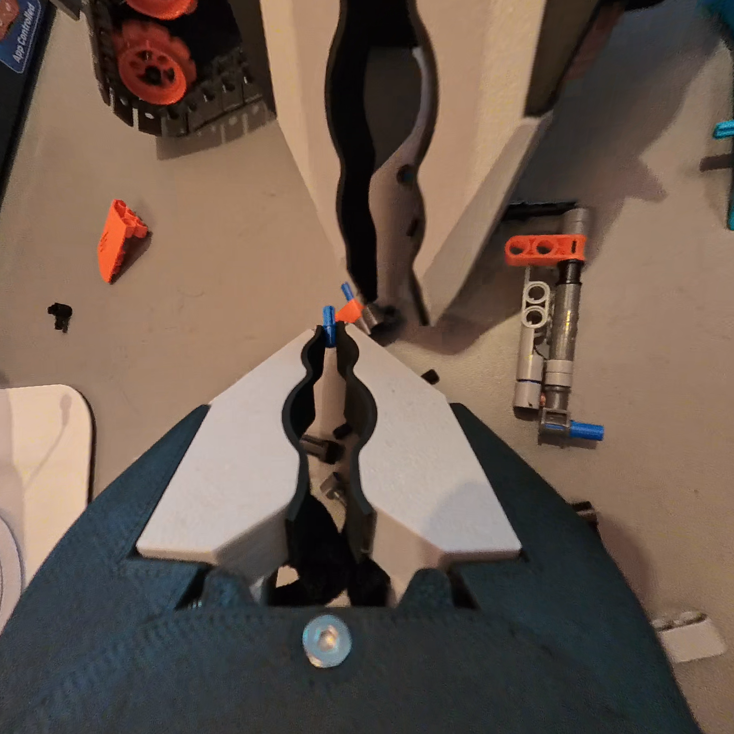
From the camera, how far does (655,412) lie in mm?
130

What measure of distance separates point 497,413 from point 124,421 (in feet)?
0.60

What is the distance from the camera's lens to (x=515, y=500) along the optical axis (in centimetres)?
7.4

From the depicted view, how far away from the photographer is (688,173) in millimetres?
136

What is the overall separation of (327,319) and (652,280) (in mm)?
107

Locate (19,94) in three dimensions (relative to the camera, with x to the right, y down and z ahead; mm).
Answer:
(-242, -189, 250)

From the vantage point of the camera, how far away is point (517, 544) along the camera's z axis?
0.07 meters

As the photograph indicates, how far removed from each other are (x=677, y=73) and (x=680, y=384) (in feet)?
0.34

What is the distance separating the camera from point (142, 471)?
0.240 feet

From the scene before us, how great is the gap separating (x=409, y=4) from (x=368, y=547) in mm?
107

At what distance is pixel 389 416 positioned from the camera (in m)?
0.09

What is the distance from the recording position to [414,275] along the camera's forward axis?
0.11m

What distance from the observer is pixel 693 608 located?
0.397ft

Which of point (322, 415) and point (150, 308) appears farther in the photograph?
point (150, 308)

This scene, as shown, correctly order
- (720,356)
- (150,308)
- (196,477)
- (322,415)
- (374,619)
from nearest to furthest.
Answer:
(374,619) < (196,477) < (720,356) < (322,415) < (150,308)

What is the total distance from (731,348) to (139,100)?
0.899 feet

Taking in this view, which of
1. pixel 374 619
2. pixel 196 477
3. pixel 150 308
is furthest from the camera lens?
pixel 150 308

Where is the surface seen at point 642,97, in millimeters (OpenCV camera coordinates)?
(93, -91, 143)

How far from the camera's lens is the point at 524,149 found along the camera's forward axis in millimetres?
86

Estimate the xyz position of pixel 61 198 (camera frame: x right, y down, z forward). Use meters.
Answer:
(-0.196, -0.107, 0.233)

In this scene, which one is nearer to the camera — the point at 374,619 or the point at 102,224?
the point at 374,619

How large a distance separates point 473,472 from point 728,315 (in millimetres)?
106

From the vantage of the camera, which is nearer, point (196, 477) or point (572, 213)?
point (196, 477)
